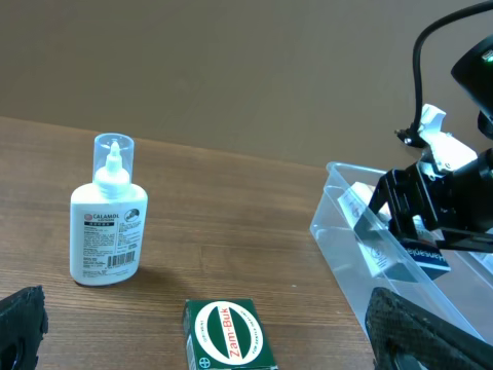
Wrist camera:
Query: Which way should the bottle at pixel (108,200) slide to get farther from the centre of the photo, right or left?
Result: left
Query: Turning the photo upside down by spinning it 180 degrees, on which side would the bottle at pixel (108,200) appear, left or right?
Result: right
